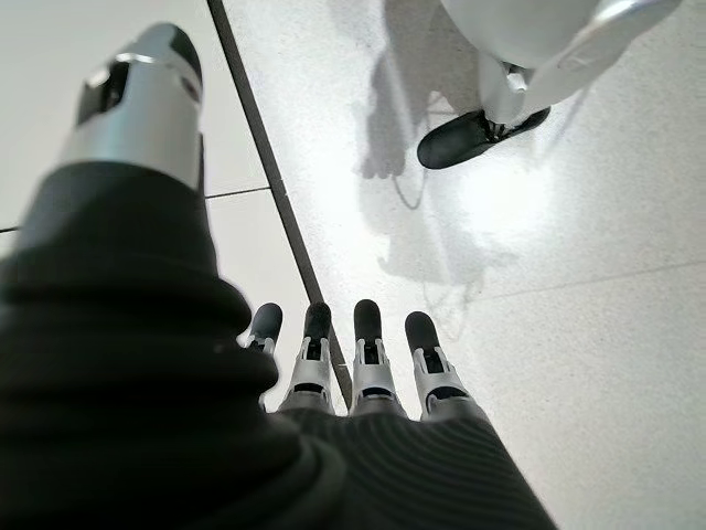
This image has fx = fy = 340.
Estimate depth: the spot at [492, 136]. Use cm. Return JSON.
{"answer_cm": 53.8}
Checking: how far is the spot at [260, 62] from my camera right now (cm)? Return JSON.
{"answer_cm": 66.7}
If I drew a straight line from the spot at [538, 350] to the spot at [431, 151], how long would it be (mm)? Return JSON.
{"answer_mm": 404}
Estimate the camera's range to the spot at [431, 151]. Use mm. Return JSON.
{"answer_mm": 579}
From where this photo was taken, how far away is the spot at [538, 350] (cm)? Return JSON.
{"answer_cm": 62.9}
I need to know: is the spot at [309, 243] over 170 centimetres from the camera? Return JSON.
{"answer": false}
